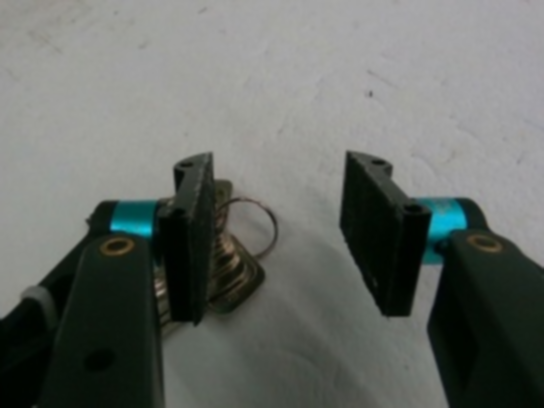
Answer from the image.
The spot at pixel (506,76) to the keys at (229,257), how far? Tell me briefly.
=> Roughly 118 mm in a straight line.
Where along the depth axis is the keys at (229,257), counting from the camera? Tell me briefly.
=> Looks like 113 mm.
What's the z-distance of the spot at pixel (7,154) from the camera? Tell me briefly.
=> Roughly 142 mm.
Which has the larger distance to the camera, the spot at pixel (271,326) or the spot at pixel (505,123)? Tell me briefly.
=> The spot at pixel (505,123) is deeper.
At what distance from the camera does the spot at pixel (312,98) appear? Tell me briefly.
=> The camera is 142 mm from the spot at pixel (312,98).
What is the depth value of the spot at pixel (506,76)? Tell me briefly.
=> Approximately 139 mm.
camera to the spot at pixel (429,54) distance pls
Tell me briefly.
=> Somewhere near 147 mm.
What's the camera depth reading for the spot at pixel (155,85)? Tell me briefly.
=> Approximately 152 mm.
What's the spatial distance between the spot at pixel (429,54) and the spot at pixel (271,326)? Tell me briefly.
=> I get 118 mm.
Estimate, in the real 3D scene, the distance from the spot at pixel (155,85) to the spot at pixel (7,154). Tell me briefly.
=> approx 65 mm
